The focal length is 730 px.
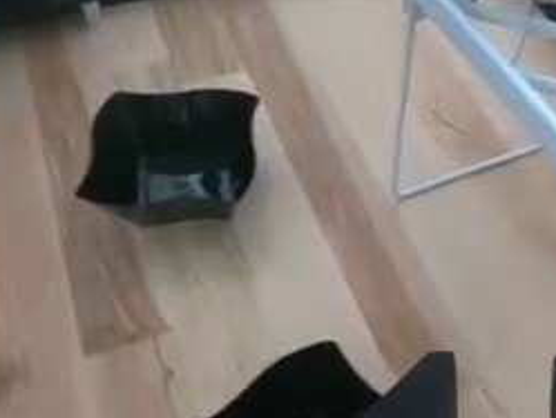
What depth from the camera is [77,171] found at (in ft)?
1.459

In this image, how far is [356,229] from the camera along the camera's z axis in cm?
39.8

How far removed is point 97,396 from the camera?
1.131ft

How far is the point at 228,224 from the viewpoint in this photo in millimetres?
408

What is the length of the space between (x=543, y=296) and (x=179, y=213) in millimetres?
196

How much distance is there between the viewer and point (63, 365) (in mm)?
358

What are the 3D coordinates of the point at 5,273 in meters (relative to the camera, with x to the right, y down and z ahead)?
(-0.133, 0.034, 0.398)

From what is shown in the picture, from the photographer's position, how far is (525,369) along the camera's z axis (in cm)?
32.8

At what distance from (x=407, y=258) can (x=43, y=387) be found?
18.4 cm

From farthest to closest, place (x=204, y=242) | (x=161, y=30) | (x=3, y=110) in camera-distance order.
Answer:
1. (x=161, y=30)
2. (x=3, y=110)
3. (x=204, y=242)

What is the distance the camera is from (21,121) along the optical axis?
47.6 centimetres

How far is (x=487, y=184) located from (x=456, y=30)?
161mm

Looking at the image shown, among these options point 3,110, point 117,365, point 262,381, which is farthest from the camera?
point 3,110

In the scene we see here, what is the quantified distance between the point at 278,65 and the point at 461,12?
239mm

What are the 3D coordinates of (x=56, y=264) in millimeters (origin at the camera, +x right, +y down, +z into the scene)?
(-109, 29, 399)

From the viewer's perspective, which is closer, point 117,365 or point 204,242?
point 117,365

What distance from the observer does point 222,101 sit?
0.427 meters

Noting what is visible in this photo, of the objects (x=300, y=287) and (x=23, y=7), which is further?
(x=23, y=7)

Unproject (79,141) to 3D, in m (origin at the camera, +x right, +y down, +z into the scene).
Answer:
(-0.112, -0.038, 0.460)

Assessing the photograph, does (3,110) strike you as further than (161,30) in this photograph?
No

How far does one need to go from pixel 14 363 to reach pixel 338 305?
151 millimetres

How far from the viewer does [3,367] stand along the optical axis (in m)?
0.360

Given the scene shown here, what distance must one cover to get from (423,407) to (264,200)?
337mm
